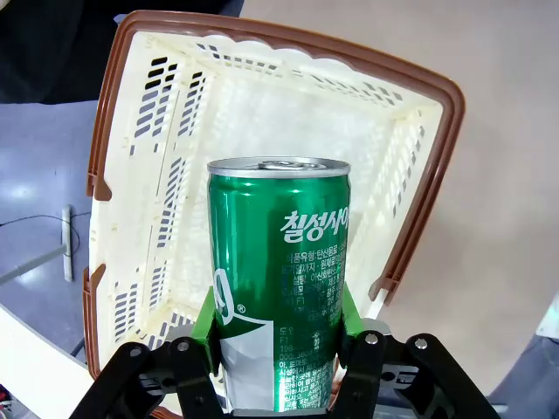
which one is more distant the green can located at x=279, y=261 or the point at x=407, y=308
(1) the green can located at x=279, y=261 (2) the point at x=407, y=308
(2)
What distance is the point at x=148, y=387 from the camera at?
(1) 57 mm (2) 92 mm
(2)
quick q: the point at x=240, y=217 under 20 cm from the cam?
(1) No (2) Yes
(2)
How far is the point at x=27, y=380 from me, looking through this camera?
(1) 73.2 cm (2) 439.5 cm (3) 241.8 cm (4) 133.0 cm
(1)
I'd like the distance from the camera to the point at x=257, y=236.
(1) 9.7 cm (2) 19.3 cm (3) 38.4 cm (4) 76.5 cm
(1)
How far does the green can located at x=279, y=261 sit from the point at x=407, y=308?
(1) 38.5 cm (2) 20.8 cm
(1)
